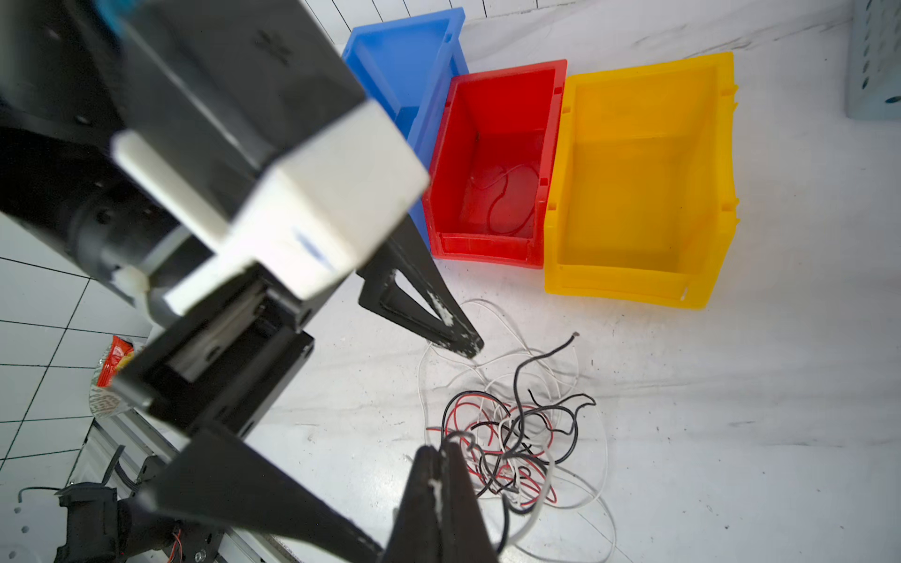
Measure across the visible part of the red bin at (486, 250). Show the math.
Actual span ~ 12.0 cm
Edges: (434, 151), (553, 165)
Apparent span = sqrt((553 - 434)**2 + (165 - 151)**2) = 120 px
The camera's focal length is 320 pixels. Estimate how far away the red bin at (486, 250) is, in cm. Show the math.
Distance from the camera = focal length * actual span / apparent span = 320 * 12.0 / 120 = 32.0 cm
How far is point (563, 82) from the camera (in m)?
0.291
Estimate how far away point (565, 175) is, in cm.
26.8
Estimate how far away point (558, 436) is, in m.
0.283
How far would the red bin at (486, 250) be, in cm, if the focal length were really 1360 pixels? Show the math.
Distance from the camera = focal length * actual span / apparent span = 1360 * 12.0 / 120 = 136.0 cm
